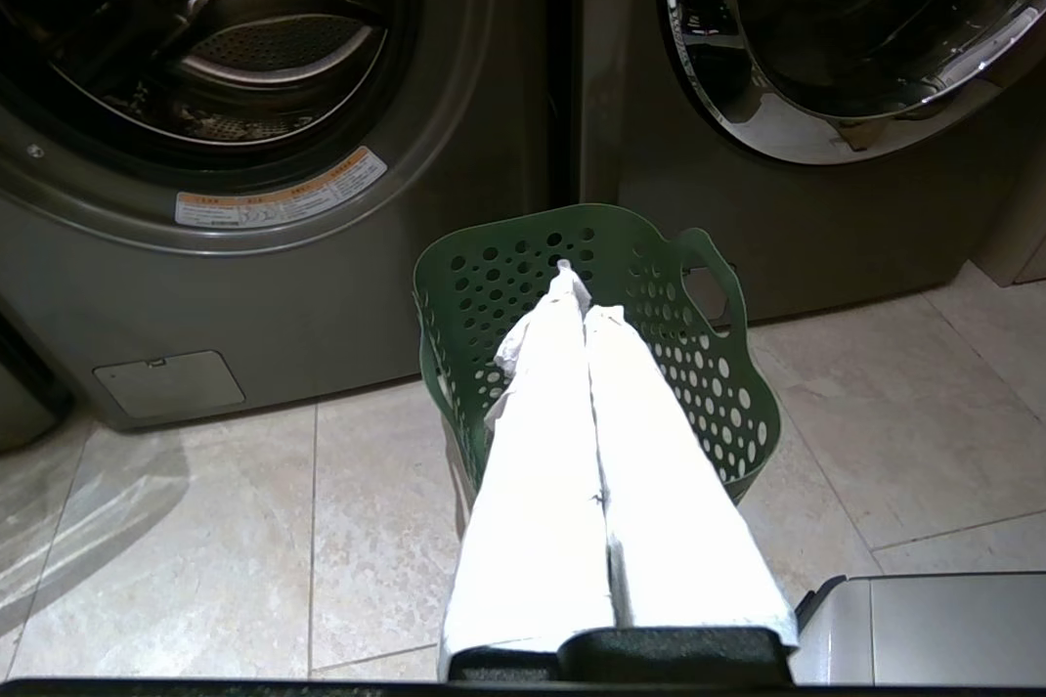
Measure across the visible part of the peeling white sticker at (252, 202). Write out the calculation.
True size ≈ 24.5 cm
Edge pixels: (176, 221), (386, 169)
Apparent size = √((386 - 176)² + (221 - 169)²) = 216 px
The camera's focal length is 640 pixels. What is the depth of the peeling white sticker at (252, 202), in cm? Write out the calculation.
Distance from the camera = focal length · true size / apparent size = 640 · 24.5 / 216 = 72.6 cm
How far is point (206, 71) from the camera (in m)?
1.054
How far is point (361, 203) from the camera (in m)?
0.752
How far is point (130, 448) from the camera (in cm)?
91.1
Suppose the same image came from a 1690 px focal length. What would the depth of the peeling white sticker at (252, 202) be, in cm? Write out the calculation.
Distance from the camera = focal length · true size / apparent size = 1690 · 24.5 / 216 = 191.7 cm
